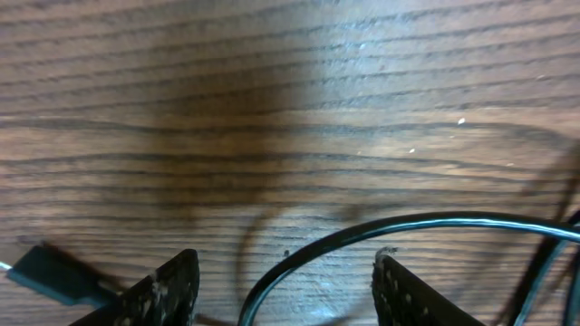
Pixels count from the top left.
what depth is the flat plug located at column 50, row 273 at
(Unit: centimeters) Leave out the unit.
Answer: 10.3
Camera distance of point column 317, row 51 in centimeters? Leave out the unit.
Answer: 9.5
Need depth of point column 438, row 198 from the camera. (Unit: centimeters) Leave out the unit.
Answer: 10.9
Is point column 149, row 58 more in the foreground than point column 528, row 272?
Answer: yes
Give me the depth of point column 467, row 181. (Unit: centimeters) Leave out the unit.
Answer: 10.8
How far is point column 59, row 86 from where the picture was taken in centimeters? Leave out the unit.
Answer: 9.4
